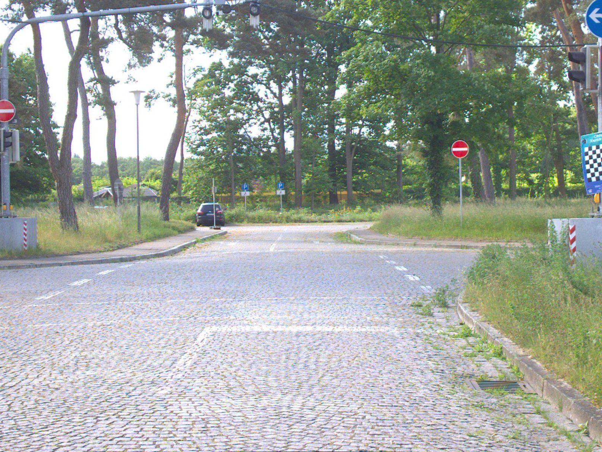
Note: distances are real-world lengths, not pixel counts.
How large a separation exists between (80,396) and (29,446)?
2.10 metres

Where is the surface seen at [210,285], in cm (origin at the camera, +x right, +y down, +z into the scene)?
(-157, 102, 2245)

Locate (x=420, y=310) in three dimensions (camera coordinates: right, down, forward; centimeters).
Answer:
(161, 114, 1739)

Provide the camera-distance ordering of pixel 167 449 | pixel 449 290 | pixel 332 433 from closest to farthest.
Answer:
pixel 167 449
pixel 332 433
pixel 449 290

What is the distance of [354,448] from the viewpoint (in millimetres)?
7883

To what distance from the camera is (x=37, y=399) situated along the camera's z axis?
9.92 m

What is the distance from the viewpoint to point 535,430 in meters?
9.02

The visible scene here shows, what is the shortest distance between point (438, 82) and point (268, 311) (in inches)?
1133

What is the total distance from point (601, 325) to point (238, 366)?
3262 millimetres

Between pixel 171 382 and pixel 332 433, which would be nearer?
pixel 332 433

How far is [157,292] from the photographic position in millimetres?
20958

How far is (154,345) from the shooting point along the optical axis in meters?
13.5

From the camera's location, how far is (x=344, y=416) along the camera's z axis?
8971mm

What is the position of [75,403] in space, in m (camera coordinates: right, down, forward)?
(-1.67, 1.30, 9.55)

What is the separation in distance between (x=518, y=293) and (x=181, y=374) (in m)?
5.00

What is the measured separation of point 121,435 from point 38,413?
51.3 inches

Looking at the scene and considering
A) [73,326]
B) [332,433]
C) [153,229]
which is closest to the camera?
[332,433]

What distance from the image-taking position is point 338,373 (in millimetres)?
11203

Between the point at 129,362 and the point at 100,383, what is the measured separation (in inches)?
55.4

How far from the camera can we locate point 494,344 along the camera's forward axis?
44.9 ft

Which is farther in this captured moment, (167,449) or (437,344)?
(437,344)

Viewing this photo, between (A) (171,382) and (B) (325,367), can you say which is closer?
(A) (171,382)

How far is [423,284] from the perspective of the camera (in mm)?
22256
